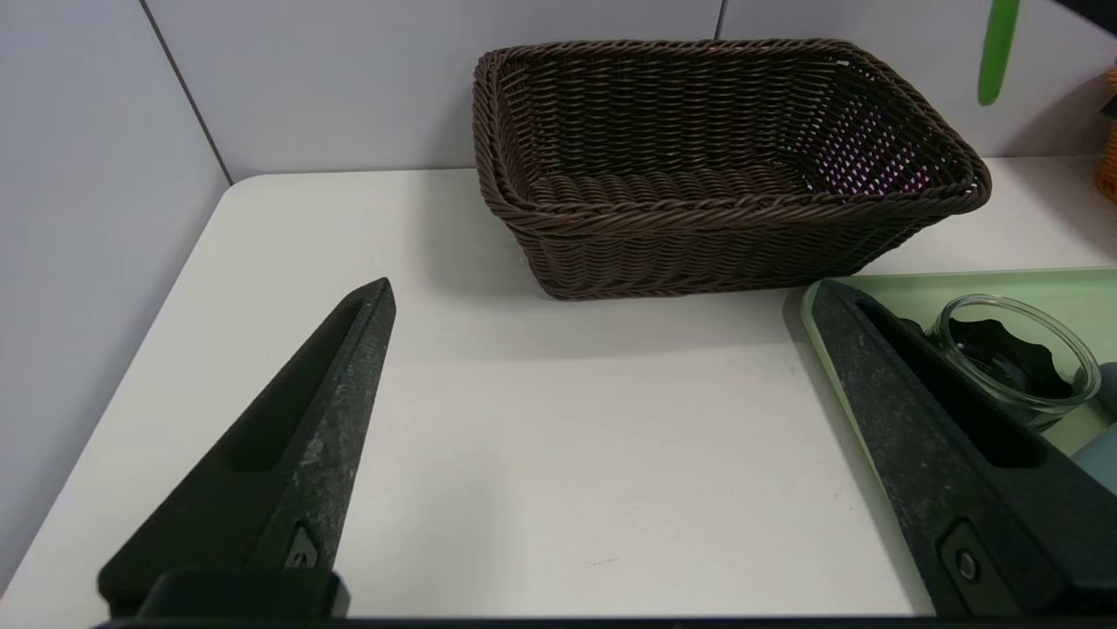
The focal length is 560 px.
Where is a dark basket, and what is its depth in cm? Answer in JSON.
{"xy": [723, 165], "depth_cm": 47.7}
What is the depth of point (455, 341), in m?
0.364
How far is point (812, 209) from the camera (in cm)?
29.8
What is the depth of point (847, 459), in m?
0.310
